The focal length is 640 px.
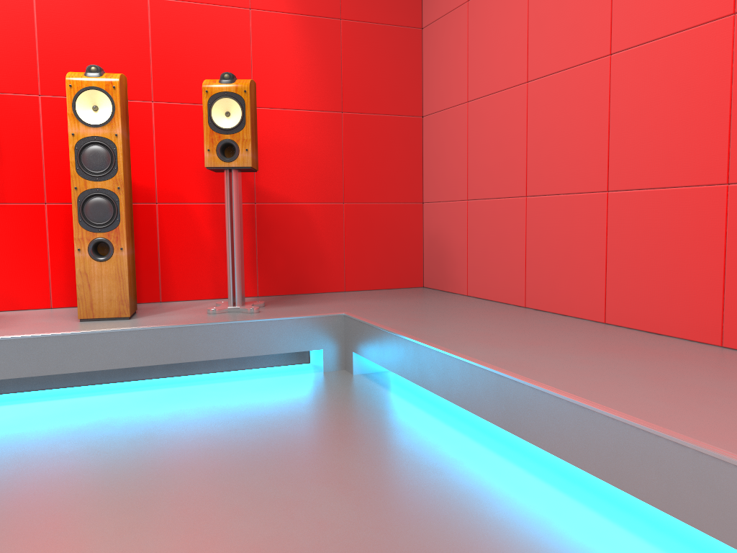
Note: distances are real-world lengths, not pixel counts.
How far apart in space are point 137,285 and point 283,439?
1.62m

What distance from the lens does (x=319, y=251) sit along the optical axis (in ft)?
11.6

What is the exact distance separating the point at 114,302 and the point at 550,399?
189 centimetres

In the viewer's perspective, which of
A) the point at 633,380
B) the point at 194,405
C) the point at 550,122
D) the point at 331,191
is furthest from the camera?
the point at 331,191

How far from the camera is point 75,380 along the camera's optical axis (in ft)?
8.45

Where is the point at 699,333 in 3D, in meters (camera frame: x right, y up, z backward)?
(1.06, -0.18, -2.05)

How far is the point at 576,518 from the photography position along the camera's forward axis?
140cm

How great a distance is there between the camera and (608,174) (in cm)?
239

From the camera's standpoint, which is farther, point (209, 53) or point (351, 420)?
point (209, 53)

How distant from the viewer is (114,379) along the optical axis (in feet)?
8.64

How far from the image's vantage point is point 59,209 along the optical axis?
3.03 metres

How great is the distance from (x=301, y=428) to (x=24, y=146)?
1993 millimetres

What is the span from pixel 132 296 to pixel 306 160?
123 centimetres

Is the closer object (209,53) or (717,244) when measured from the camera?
(717,244)

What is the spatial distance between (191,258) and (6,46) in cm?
126

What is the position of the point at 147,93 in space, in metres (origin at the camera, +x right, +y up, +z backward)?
(-1.09, 0.90, -3.15)

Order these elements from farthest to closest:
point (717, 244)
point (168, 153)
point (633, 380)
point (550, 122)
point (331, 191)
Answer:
point (331, 191) > point (168, 153) > point (550, 122) > point (717, 244) > point (633, 380)

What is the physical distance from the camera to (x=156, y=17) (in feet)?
10.3

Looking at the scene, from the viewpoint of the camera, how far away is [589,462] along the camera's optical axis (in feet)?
4.55

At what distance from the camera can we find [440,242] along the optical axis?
142 inches

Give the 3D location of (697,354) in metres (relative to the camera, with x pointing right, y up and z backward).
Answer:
(0.97, -0.23, -1.88)

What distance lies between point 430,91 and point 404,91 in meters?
0.15
